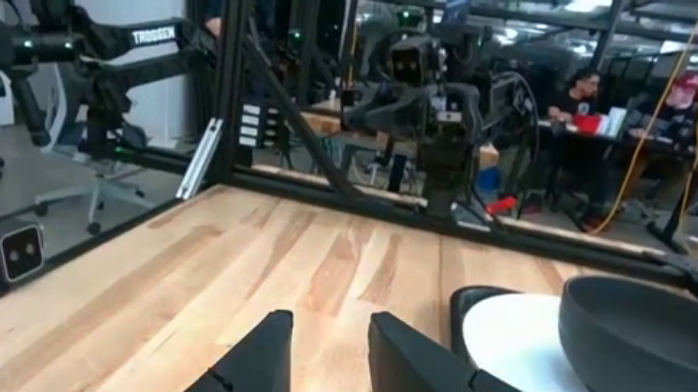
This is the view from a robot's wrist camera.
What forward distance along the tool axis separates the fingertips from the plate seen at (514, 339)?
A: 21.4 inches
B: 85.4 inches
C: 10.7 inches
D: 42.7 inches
C: 10.7 inches
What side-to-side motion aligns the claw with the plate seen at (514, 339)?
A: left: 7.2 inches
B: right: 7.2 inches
B: right: 7.2 inches
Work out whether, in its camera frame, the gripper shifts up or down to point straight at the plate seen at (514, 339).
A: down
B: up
A: down
